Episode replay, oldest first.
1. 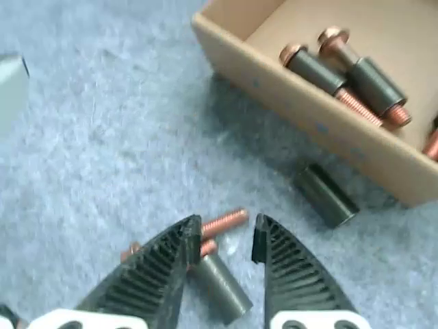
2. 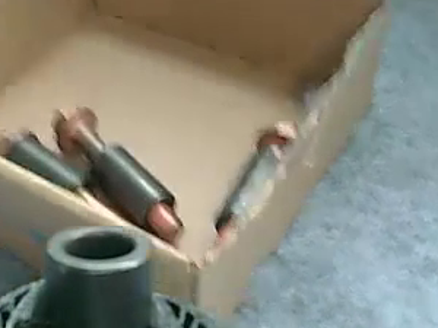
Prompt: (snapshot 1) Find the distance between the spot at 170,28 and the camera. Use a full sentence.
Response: The spot at 170,28 has a depth from the camera of 9.6 inches.

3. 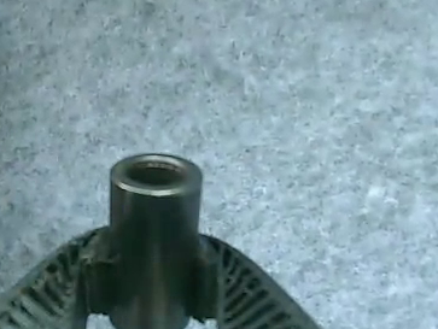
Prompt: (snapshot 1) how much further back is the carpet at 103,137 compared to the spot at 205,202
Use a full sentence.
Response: The carpet at 103,137 is farther from the camera than the spot at 205,202 by 1.3 inches.

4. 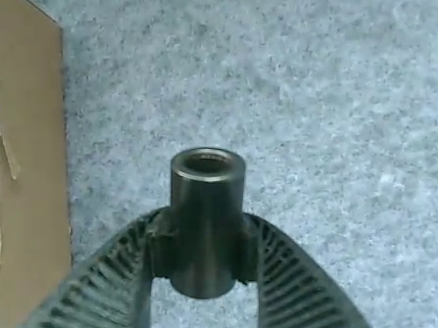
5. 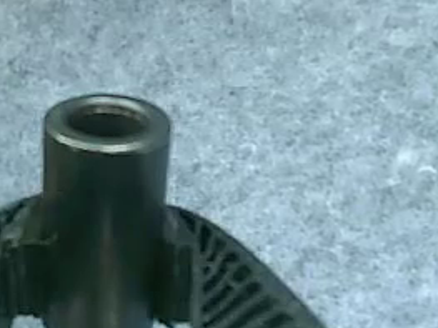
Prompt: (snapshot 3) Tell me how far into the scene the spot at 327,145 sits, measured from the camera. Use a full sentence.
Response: Along the camera's viewing axis, the spot at 327,145 is 7.2 inches out.

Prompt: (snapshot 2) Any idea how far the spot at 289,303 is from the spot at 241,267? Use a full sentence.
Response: The vector from the spot at 289,303 to the spot at 241,267 has a length of 1.1 inches.

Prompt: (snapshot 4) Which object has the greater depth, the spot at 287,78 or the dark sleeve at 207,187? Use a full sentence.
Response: Out of the spot at 287,78 and the dark sleeve at 207,187, the one further from the camera is the spot at 287,78.

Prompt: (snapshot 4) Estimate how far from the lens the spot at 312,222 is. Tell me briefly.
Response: The spot at 312,222 is at a depth of 7.0 inches.

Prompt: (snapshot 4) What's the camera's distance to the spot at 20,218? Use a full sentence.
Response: In camera coordinates, the spot at 20,218 has a depth of 7.0 inches.

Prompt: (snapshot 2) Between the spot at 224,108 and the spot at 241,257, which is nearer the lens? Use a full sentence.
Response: Comparing how far the spot at 241,257 and the spot at 224,108 are from the camera, the nearer is the spot at 241,257.

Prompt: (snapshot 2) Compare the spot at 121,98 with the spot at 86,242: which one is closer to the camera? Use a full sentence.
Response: Of the spot at 121,98 and the spot at 86,242, nearest the camera position is the spot at 86,242.

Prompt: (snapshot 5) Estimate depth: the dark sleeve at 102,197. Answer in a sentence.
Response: The distance from the camera to the dark sleeve at 102,197 comes out to 4.0 inches.

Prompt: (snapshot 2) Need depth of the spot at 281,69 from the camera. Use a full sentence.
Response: The z-distance from the camera to the spot at 281,69 is 12.3 inches.

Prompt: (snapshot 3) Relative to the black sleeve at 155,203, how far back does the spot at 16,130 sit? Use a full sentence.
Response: The spot at 16,130 sits deeper in the scene than the black sleeve at 155,203, by 4.2 inches.

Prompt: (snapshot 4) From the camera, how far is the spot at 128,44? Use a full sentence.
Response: Seen from the camera, the spot at 128,44 lies at a depth of 8.7 inches.

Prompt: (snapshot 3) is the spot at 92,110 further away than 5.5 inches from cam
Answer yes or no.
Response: yes

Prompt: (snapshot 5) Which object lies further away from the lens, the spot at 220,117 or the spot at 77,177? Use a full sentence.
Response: Out of the spot at 220,117 and the spot at 77,177, the one further from the camera is the spot at 220,117.

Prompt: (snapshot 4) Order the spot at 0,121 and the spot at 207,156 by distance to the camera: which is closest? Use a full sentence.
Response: Between the spot at 207,156 and the spot at 0,121, the nearer to the camera turns out to be the spot at 207,156.

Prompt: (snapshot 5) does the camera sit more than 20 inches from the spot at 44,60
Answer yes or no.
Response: no

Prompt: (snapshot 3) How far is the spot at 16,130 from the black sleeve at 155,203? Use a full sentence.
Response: In the real scene, the spot at 16,130 and the black sleeve at 155,203 are separated by 5.1 inches, point to point.

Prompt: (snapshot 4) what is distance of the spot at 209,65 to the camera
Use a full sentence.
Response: Along the camera's viewing axis, the spot at 209,65 is 8.1 inches out.

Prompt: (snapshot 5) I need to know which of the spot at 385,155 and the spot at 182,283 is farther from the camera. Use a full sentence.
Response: Comparing the spot at 385,155 with the spot at 182,283, the object at greater depth is the spot at 385,155.

